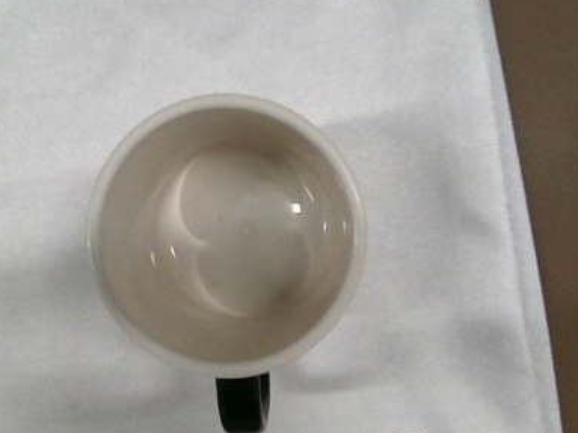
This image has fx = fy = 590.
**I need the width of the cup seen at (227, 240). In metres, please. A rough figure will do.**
0.10 metres

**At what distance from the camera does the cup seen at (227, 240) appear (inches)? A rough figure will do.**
11 inches

